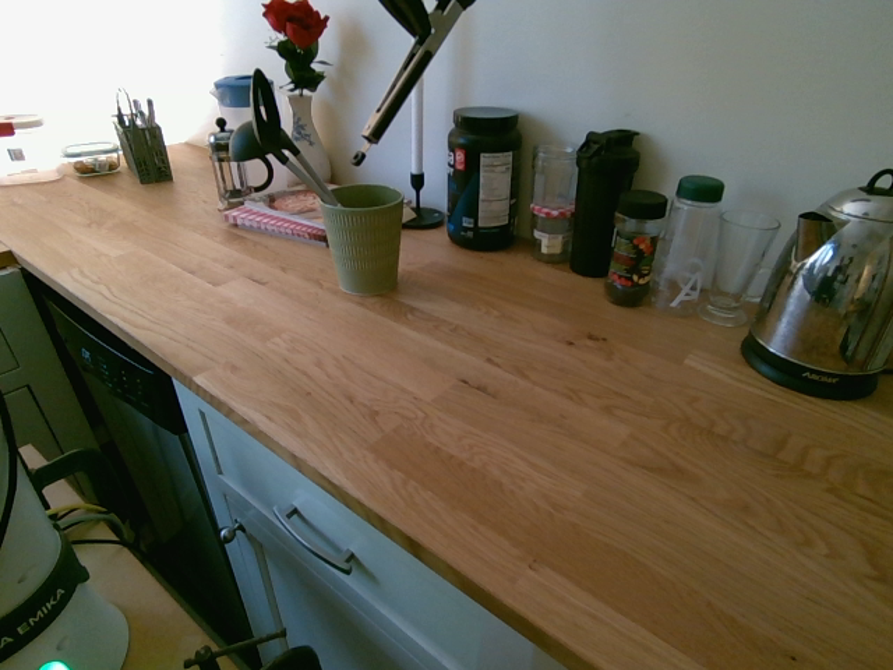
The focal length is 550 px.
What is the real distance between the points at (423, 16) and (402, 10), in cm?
2.6
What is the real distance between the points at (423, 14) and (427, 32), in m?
0.021
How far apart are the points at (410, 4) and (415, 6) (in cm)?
0.7
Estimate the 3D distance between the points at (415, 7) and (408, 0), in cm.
1.3
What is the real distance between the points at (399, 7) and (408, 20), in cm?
1.8
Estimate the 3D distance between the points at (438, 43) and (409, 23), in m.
0.045
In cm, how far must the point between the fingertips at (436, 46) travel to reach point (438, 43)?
0.9
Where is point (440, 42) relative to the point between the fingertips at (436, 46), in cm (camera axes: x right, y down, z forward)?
0.5, -0.2, -0.7
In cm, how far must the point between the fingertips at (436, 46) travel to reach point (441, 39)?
1.1
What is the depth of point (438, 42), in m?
0.693
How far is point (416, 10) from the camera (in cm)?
64.9
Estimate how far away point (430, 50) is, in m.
0.697
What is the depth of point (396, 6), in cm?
65.3
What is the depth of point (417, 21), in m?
0.657
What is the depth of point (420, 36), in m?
0.681
